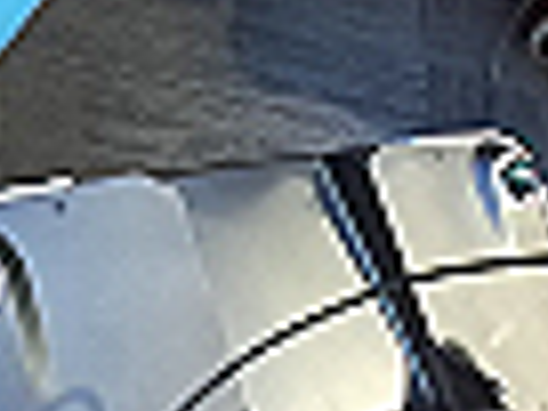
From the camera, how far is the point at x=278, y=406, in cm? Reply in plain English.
The camera sees the point at x=278, y=406 at a depth of 54.4 centimetres.
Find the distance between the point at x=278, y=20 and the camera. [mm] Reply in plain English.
Measured from the camera, the point at x=278, y=20 is 963 millimetres away.
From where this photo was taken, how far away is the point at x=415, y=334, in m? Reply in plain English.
The estimated depth of the point at x=415, y=334 from the camera is 0.630 metres.
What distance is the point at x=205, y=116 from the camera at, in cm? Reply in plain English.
The point at x=205, y=116 sits 86.4 centimetres from the camera.
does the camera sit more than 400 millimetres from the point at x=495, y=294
Yes.
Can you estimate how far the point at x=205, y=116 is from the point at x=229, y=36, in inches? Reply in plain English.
The straight-line distance between the point at x=229, y=36 and the point at x=205, y=116 is 4.7 inches.
